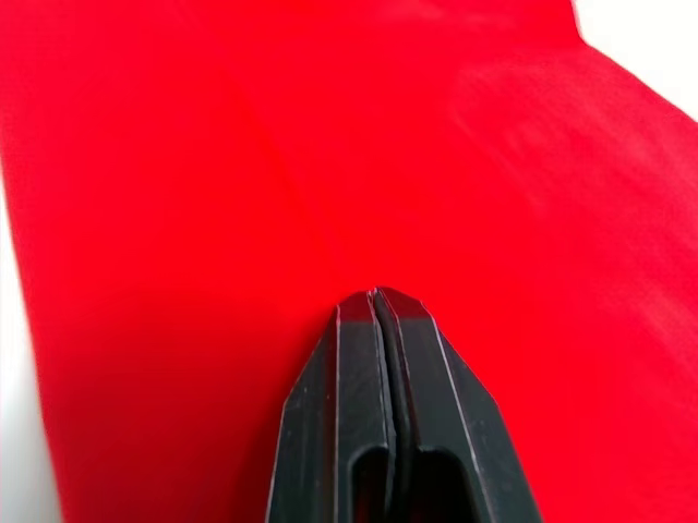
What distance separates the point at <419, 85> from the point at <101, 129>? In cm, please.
9.7 centimeters
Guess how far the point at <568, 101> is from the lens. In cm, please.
16.0 centimeters
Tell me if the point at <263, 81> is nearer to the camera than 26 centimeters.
yes
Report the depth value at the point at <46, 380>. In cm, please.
8.1 centimeters
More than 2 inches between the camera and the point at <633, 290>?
yes
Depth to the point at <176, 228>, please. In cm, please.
10.0 centimeters
